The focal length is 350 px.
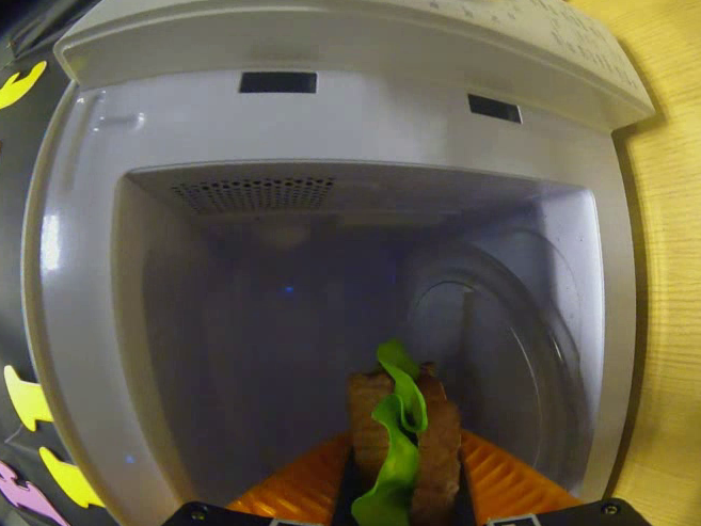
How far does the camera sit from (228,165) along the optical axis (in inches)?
3.43

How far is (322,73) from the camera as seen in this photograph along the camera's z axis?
8.9 centimetres

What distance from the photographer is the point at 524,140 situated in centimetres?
10.7

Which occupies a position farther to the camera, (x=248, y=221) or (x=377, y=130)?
(x=248, y=221)

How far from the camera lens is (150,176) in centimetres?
8.3

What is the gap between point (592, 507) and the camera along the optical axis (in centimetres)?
4.7

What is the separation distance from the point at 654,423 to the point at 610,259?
0.369 ft

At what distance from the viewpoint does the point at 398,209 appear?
0.156 m

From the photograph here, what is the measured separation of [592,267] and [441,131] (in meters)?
0.089

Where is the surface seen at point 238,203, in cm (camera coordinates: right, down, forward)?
(-4.6, -2.8, 13.3)

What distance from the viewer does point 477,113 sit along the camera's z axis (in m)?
0.103

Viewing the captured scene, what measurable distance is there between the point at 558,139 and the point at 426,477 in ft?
0.492

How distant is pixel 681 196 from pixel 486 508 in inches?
6.73

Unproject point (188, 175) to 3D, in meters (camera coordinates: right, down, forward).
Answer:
(-0.048, -0.030, 0.090)

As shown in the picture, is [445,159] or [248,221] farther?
[248,221]

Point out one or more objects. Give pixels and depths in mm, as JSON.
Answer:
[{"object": "sandwich", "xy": [407, 455], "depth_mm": 91}]

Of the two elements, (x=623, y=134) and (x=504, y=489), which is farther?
(x=623, y=134)

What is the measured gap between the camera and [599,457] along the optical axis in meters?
0.107
